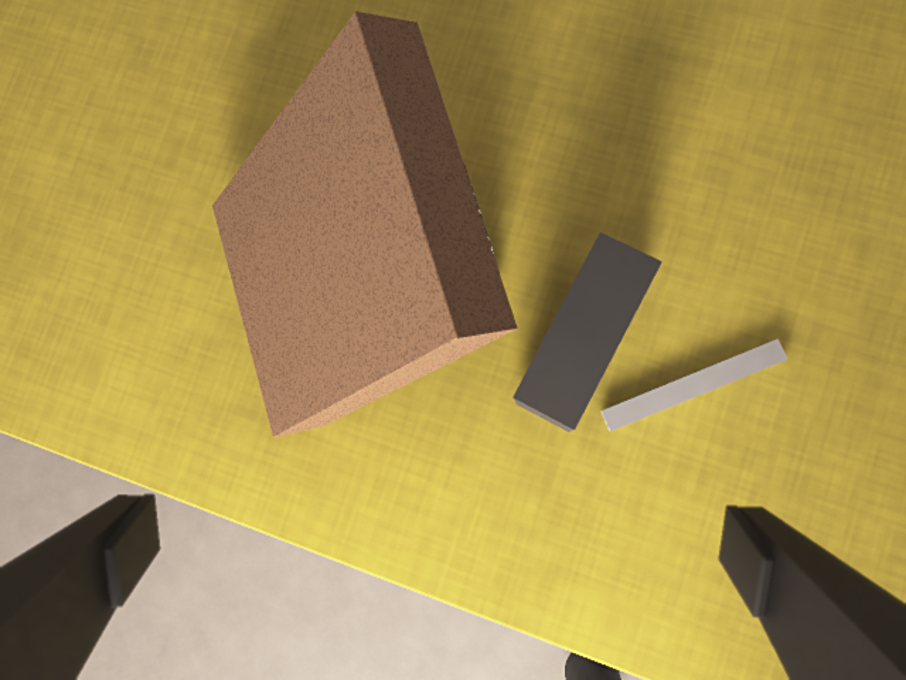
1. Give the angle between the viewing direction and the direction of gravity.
approx. 10°
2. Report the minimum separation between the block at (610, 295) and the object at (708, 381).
approx. 1.2 cm
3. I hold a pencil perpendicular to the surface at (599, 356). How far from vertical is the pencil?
approx. 0°
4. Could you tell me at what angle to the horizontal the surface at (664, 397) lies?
approx. 0°
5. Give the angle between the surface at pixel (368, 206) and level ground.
approx. 46°
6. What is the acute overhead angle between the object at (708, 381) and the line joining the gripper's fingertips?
approx. 23°
